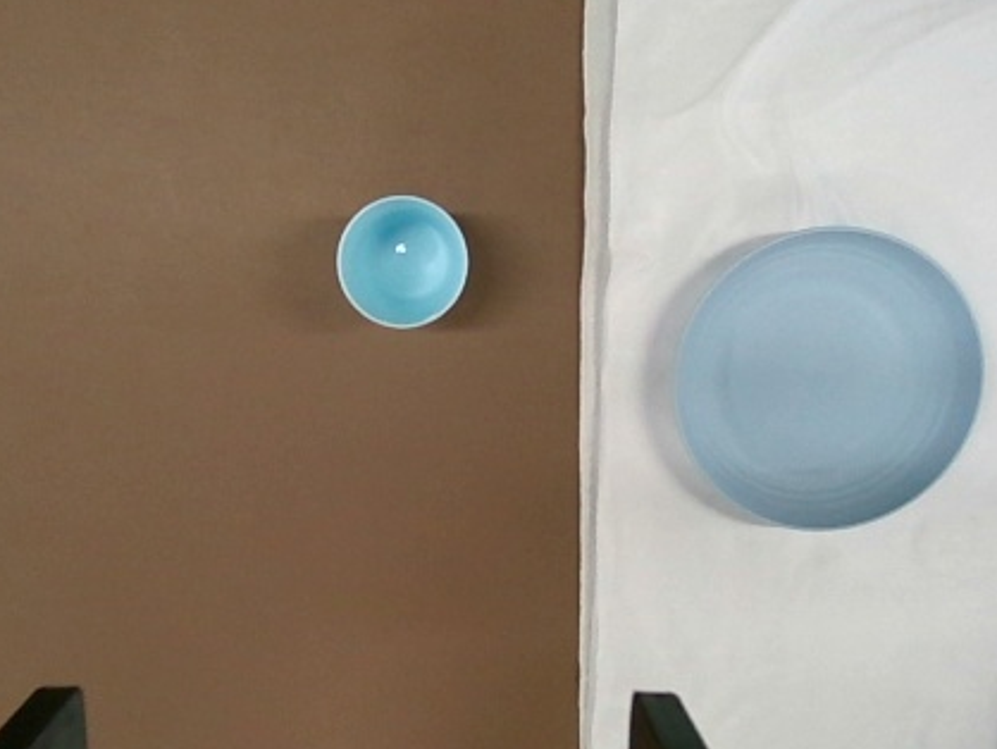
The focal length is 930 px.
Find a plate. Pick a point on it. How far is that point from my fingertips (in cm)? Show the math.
Where the fingertips would meet: pixel (357, 746), depth ≈ 16.4 cm
Plate: pixel (828, 356), depth ≈ 60.8 cm
Forward = object depth − fingertip depth = 60.8 − 16.4 = 44.4 cm
Right of the fingertips ≈ 28.3 cm
Down from the fingertips ≈ -8.9 cm
Distance = √(forward² + right² + down²) = √(44.4² + 28.3² + (-8.9)²) = 53.4 cm
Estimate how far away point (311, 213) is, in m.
0.612
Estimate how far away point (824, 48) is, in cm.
58.6
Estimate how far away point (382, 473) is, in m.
0.632
